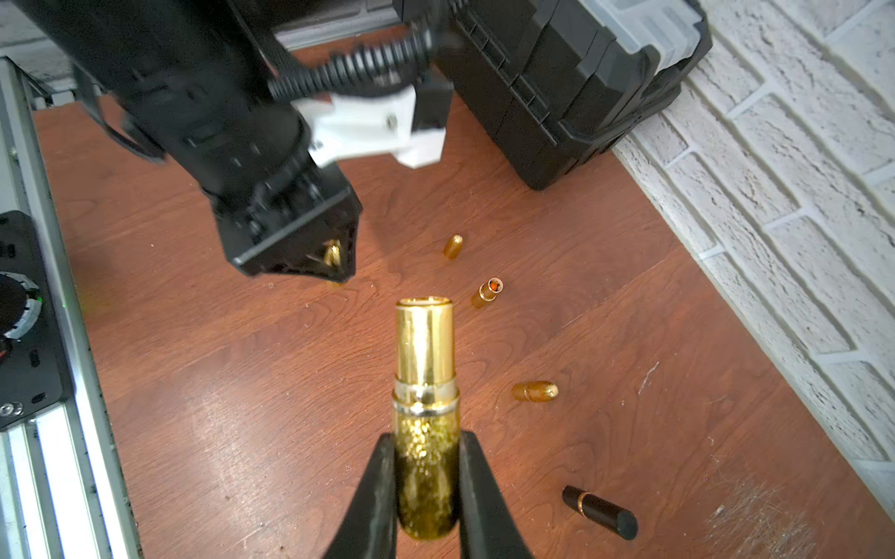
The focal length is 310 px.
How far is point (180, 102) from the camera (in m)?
0.12
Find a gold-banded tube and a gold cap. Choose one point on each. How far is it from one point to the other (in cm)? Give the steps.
Gold-banded tube: pixel (427, 394), depth ≈ 8.0 cm
Gold cap: pixel (424, 317), depth ≈ 8.1 cm
Difference across the image ≈ 1.8 cm
Depth difference = 8.1 − 8.0 = 0.1 cm
Distance = √(difference across the image² + depth difference²) = √(1.8² + 0.1²) = 1.8 cm
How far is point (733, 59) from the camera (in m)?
0.37
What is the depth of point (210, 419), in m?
0.30
